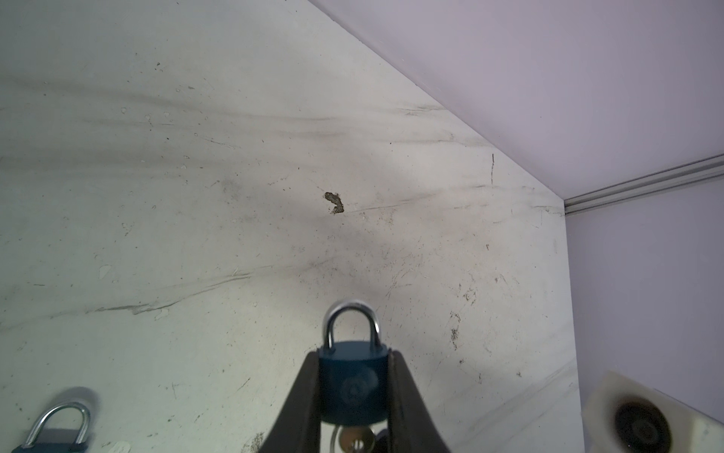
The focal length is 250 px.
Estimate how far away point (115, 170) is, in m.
0.231
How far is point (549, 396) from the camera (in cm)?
44.8
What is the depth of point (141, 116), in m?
0.251
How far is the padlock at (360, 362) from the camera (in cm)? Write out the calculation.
Physical size ≈ 2.2 cm
Opposite edges: (319, 362), (387, 362)
Size in pixels = 387 - 319 = 68 px
Distance from the camera = focal length * physical size / size in pixels = 250 * 2.2 / 68 = 8.1 cm
